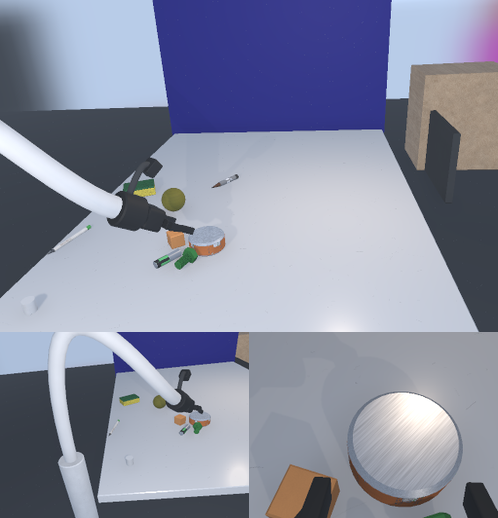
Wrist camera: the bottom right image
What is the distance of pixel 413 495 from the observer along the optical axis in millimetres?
185

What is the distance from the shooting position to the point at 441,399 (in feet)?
0.852

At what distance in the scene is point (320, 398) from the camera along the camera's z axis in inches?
10.05

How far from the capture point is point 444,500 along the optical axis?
21.7cm

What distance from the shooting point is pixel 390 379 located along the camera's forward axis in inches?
10.57

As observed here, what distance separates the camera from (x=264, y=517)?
20.7 centimetres
